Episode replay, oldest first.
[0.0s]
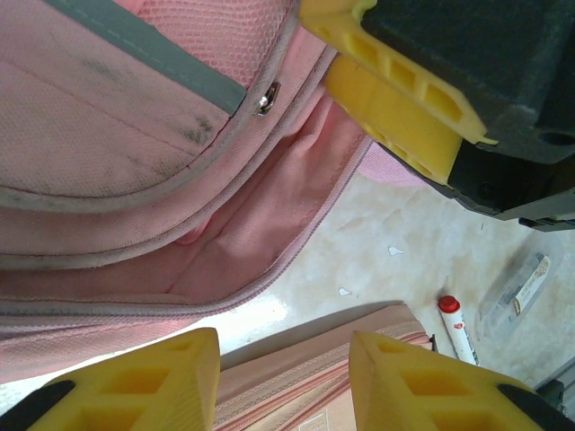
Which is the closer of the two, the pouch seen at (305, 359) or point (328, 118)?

Point (328, 118).

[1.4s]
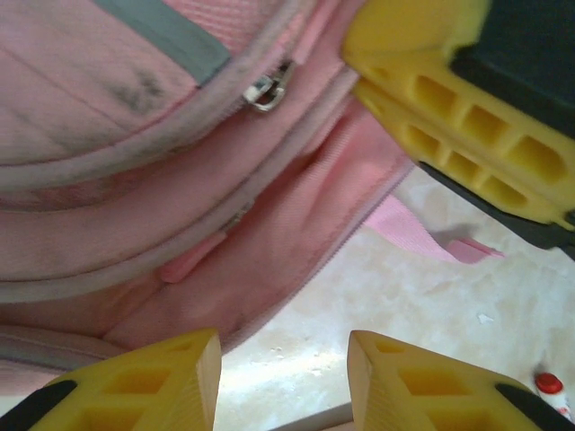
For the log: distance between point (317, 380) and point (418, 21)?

7.2 in.

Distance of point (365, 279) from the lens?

8.1 in.

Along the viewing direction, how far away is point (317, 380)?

7.8 in.

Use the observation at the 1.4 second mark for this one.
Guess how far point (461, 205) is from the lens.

9.0 in.

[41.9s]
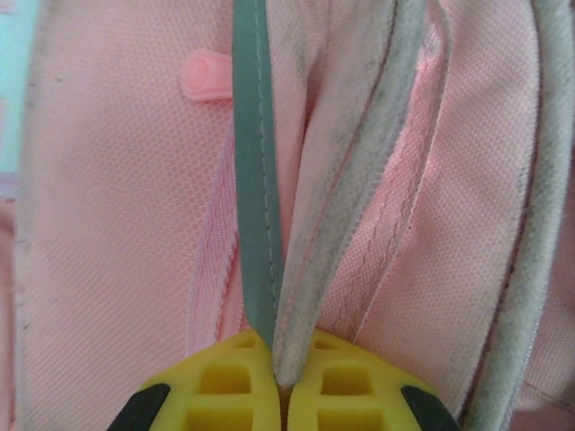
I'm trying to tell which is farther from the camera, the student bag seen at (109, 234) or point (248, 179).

The student bag seen at (109, 234).

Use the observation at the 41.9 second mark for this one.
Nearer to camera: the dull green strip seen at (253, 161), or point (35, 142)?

The dull green strip seen at (253, 161).

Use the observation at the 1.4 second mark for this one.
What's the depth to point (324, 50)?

3.7 in.

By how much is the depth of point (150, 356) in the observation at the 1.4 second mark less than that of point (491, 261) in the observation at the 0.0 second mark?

10.2 in.

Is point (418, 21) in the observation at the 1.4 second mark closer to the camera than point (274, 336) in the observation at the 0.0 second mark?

Yes.

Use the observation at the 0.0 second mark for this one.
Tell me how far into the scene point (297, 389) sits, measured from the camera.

8.2 in.

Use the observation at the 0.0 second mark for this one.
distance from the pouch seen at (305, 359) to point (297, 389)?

0.7 in.

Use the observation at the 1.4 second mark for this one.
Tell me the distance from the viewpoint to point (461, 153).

3.2 in.

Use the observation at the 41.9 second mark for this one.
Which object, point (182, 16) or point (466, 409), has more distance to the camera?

Point (182, 16).

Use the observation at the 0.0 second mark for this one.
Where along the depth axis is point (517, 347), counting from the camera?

15.1 in.

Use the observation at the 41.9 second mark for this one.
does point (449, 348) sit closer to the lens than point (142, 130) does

Yes.

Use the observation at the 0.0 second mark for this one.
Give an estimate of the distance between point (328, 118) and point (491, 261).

10.4 in.

